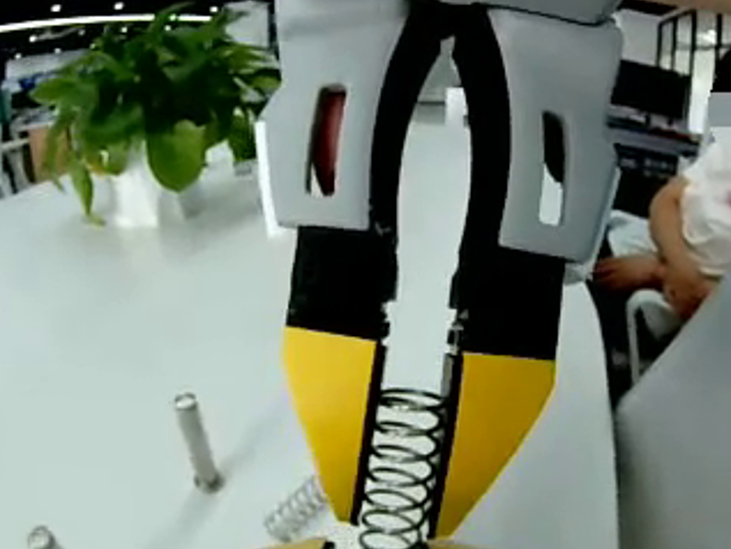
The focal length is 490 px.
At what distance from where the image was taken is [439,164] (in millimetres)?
1004

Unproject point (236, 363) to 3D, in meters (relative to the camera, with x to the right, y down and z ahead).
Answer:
(-0.093, 0.062, 0.338)

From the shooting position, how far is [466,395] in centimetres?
9.9

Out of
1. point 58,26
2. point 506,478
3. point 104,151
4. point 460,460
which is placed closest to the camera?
point 460,460

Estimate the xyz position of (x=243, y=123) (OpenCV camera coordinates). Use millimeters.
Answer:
(-166, -211, 639)

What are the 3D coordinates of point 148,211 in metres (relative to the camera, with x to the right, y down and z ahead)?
(-0.294, -0.092, 0.620)

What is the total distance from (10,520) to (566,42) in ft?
1.040

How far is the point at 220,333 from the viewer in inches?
14.83

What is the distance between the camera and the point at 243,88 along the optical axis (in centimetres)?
59.8

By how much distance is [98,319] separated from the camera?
0.394m

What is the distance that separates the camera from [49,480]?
0.221m

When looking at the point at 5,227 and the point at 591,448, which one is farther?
the point at 5,227

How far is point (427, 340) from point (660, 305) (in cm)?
67.5

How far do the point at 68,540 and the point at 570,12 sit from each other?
0.290m

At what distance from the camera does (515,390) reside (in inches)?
3.85

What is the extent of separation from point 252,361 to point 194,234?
1.011 ft

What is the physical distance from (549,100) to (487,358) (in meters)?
0.059

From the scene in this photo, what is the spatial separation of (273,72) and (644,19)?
6351 mm

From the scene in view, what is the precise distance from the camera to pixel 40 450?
24.2 cm

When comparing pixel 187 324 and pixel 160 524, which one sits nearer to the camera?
pixel 160 524

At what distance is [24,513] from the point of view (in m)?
0.196

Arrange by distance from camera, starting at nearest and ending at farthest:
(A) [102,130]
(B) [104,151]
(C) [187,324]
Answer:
(C) [187,324], (A) [102,130], (B) [104,151]
